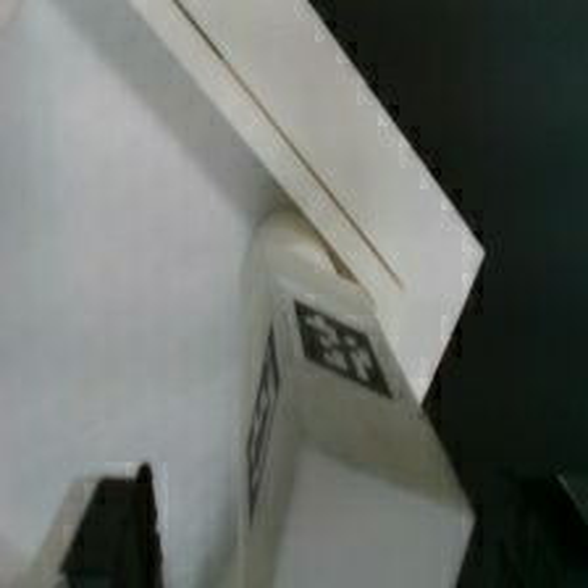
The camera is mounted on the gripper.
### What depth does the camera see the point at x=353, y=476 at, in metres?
0.064 m.

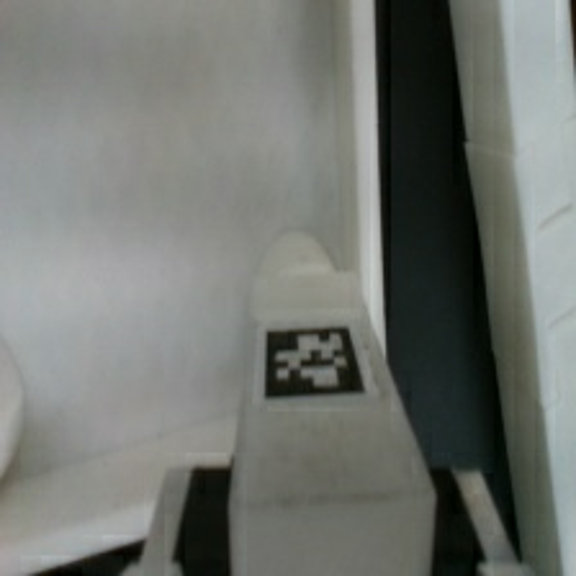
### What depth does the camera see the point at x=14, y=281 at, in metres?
0.138 m.

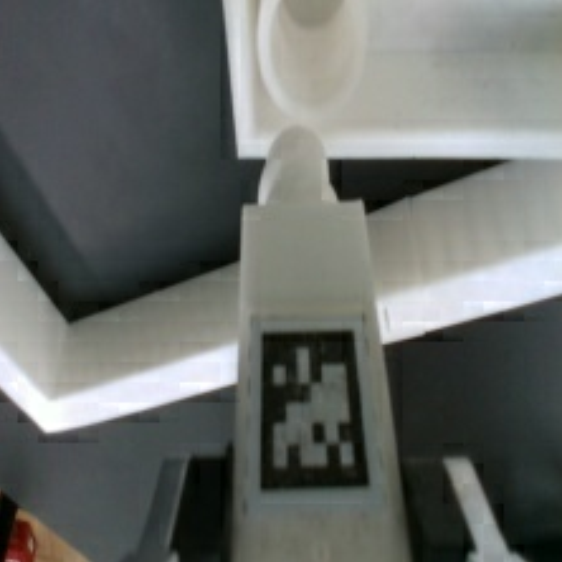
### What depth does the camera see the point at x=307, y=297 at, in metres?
0.083 m.

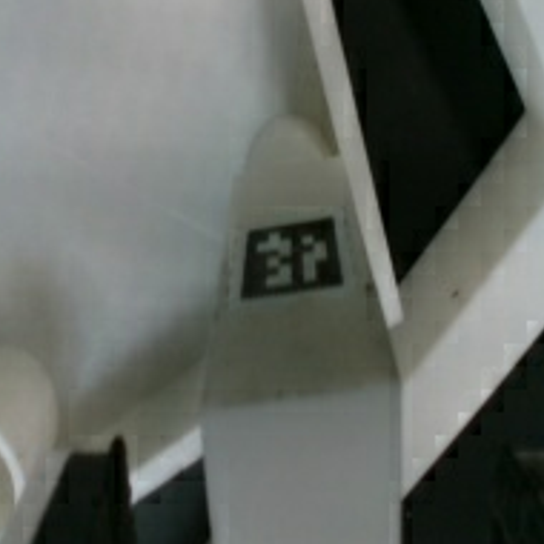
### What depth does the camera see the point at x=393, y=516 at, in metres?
0.073 m.

